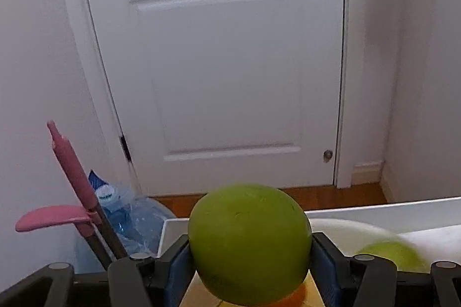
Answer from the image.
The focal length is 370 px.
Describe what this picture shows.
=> A gripper holds a round green fruit above a white container with more fruit in it, with pink-handled objects and a plastic bottle to the left and a white door behind.
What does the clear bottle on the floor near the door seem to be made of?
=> Clear plastic
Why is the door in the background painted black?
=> It isn't black; it's white.
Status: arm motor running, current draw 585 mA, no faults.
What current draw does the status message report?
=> 585 mA
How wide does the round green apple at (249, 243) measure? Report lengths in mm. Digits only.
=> 45
